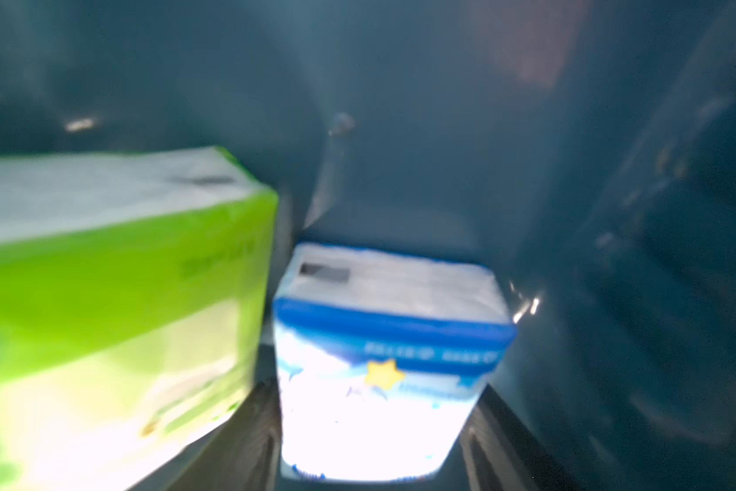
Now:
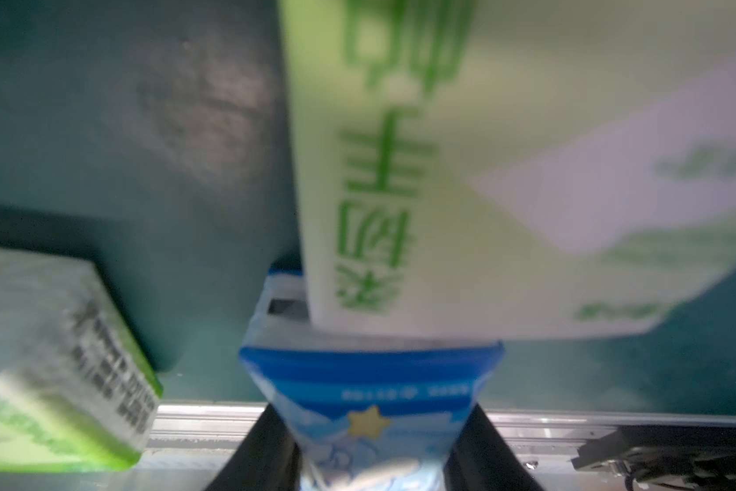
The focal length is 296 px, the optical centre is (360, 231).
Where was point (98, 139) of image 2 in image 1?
out of view
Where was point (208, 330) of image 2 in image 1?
out of view
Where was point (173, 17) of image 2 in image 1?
out of view
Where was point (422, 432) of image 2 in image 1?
moved
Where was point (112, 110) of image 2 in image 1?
out of view
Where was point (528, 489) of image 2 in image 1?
on the gripper
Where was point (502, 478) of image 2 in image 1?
on the gripper
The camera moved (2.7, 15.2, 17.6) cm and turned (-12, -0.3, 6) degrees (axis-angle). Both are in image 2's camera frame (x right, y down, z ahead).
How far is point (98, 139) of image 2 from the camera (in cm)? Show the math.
In image 1: out of view, so can't triangulate
Depth by eye ≈ 5.2 cm
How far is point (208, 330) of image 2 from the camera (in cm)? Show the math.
In image 1: out of view, so can't triangulate
Depth by eye ≈ 9.3 cm
